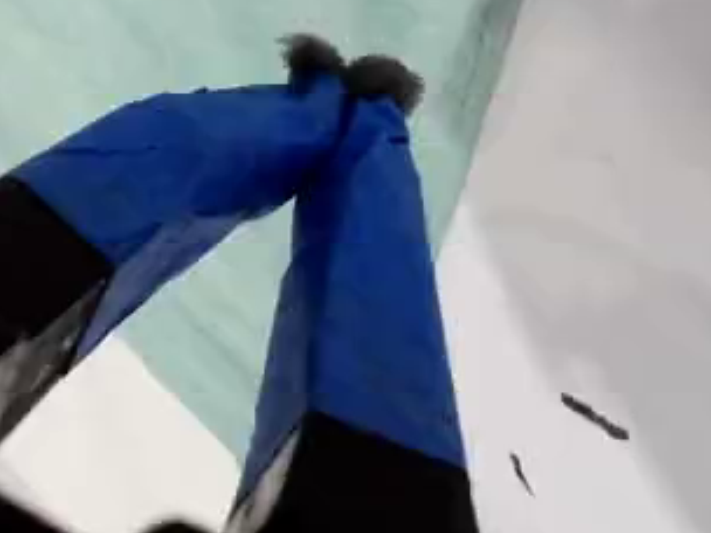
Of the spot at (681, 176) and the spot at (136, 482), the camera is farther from the spot at (136, 482).
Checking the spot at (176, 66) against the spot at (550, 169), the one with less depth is the spot at (550, 169).
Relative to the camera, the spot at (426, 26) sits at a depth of 24.3cm.
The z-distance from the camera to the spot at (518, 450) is 25.4cm.
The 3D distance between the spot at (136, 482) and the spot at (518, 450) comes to 12.6cm.
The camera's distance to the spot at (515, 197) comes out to 24.1cm.
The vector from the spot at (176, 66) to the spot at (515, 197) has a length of 10.0cm.
